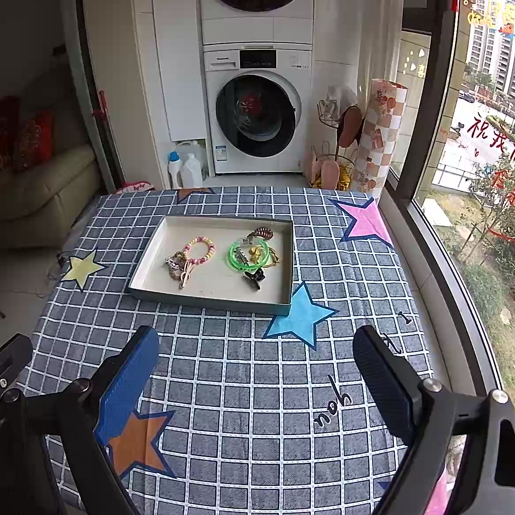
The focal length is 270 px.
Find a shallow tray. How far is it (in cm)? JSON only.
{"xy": [218, 286], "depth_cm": 49.0}
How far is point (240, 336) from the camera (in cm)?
42.6
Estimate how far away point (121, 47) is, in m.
0.85
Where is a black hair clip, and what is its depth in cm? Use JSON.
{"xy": [257, 276], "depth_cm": 48.8}
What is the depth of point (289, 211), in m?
0.64
